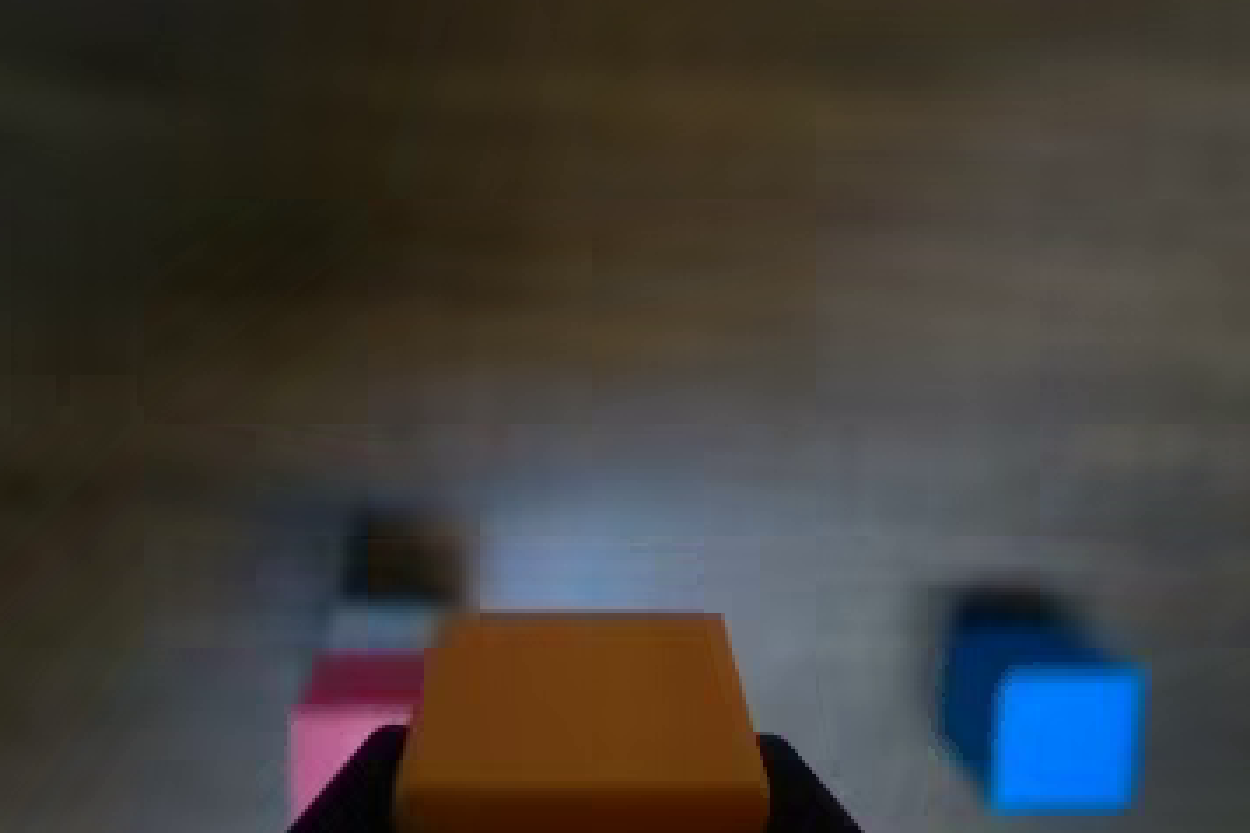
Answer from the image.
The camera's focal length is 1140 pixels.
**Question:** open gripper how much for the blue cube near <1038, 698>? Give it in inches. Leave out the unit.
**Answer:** 1.4

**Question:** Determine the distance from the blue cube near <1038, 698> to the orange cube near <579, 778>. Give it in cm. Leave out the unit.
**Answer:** 14.7

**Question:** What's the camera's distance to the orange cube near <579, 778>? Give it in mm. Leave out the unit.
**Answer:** 84

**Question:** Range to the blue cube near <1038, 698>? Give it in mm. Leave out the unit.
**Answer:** 202

